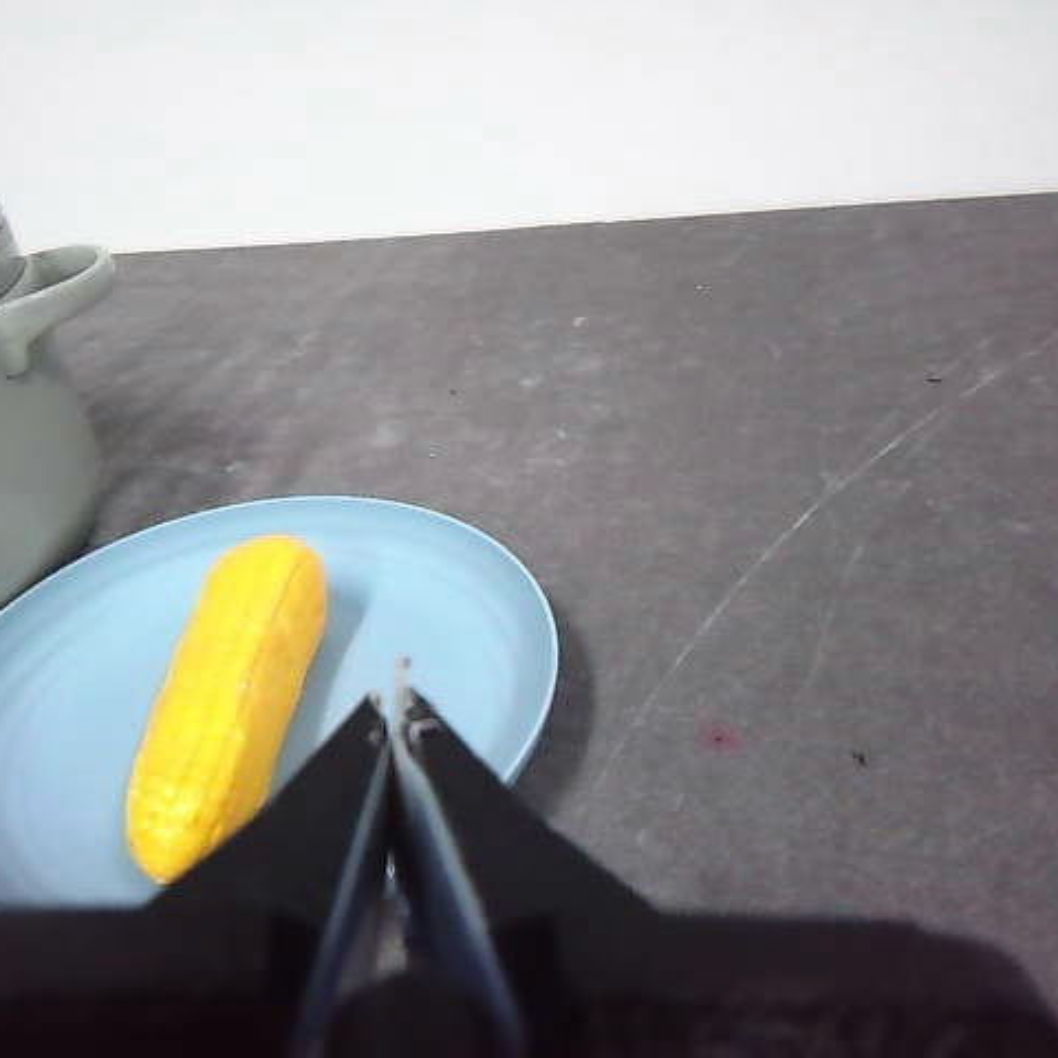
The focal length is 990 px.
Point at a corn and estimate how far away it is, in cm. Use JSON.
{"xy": [203, 770], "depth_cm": 26.4}
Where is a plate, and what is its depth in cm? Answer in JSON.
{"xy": [27, 732], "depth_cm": 33.0}
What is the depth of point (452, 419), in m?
0.504
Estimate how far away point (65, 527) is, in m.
0.389
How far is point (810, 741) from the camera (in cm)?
29.0
